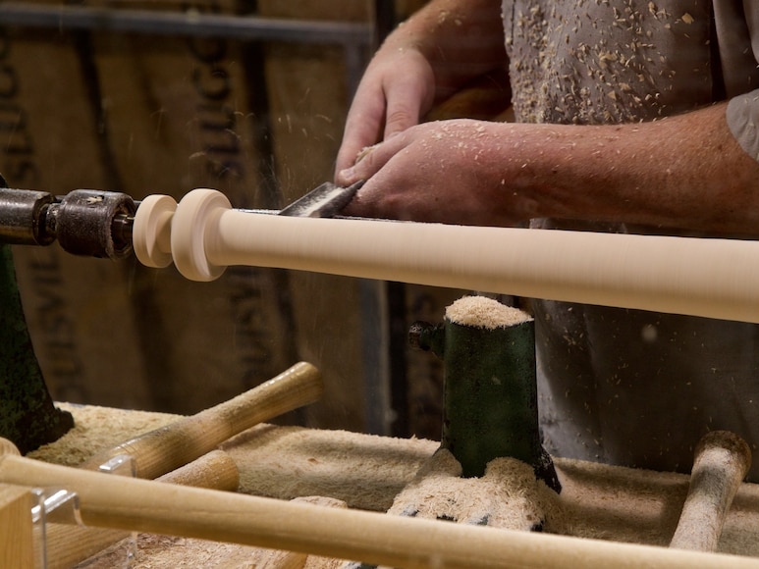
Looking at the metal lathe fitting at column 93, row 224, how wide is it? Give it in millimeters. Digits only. 36
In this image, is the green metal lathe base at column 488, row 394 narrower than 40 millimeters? nope
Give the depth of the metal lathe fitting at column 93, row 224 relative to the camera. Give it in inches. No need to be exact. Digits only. 28
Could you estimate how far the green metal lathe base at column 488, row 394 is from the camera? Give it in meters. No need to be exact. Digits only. 0.77
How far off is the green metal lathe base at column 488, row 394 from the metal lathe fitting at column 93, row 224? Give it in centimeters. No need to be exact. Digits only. 24
